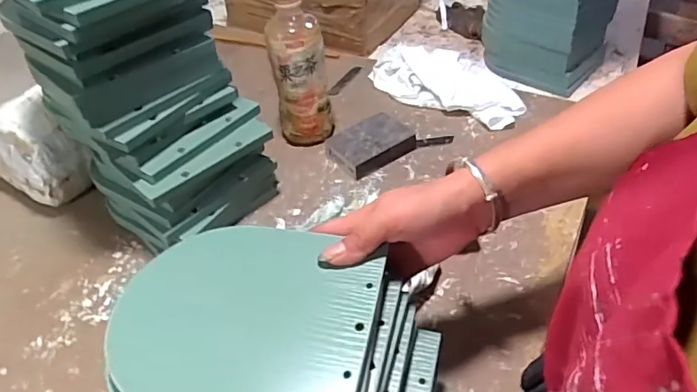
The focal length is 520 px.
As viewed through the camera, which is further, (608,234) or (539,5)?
(539,5)

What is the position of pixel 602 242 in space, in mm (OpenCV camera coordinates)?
(132, 23, 265)

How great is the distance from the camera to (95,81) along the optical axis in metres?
0.471

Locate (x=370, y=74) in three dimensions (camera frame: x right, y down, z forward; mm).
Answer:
(36, -198, 819)

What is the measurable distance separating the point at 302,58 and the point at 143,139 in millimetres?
211

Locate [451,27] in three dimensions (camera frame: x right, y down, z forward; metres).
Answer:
(0.199, -0.324, 0.955)

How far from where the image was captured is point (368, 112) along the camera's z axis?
77.1 centimetres

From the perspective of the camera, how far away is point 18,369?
495mm

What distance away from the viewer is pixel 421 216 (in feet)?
1.189

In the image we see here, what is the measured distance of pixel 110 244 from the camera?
0.599 m

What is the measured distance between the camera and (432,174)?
64.3cm

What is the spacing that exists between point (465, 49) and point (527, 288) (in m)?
0.524

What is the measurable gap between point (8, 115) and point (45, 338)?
0.276 metres

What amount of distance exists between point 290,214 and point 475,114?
296 mm

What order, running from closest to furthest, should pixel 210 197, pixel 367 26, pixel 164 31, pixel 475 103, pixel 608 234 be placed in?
pixel 608 234, pixel 164 31, pixel 210 197, pixel 475 103, pixel 367 26

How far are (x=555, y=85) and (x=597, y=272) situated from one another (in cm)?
58.3

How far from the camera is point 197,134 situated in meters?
0.548

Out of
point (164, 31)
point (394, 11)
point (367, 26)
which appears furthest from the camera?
point (394, 11)

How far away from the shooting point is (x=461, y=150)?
0.678 m

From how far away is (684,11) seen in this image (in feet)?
4.260

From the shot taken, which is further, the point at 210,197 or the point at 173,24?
the point at 210,197

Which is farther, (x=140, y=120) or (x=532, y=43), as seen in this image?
(x=532, y=43)

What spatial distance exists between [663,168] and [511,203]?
138 millimetres
